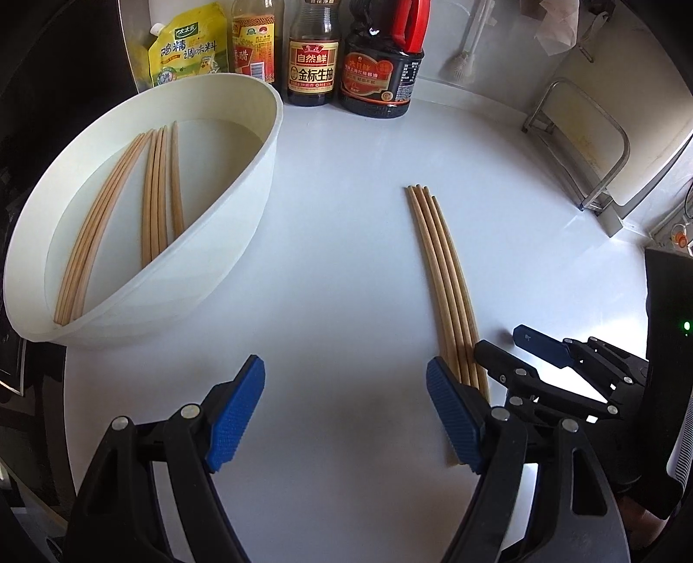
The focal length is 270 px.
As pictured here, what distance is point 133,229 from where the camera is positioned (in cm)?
16.0

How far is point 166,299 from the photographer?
0.371 ft

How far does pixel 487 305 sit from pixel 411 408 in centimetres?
10.6

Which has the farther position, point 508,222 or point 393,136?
point 393,136

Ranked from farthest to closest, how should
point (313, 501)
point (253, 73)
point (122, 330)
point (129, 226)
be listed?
point (253, 73)
point (129, 226)
point (313, 501)
point (122, 330)

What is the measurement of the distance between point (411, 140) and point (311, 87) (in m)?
0.15

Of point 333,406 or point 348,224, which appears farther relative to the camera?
point 348,224

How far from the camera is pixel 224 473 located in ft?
0.40

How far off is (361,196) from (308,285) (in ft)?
0.32

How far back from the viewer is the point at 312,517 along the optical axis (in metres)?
0.12

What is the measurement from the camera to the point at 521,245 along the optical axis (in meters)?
0.23

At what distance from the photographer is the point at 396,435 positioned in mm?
149

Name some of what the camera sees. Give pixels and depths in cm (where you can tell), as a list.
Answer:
- metal rack (598, 143)
- white bowl (260, 182): 13.8 cm
- yellow seasoning pouch (186, 48)

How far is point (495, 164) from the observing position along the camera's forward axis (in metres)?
0.29

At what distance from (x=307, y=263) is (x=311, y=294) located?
2.5 cm

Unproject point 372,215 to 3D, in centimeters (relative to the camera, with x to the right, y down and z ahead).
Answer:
(2.2, -6.3, 21.9)

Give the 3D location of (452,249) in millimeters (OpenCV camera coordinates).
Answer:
(89, -34, 209)

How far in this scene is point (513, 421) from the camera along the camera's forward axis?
0.07 meters
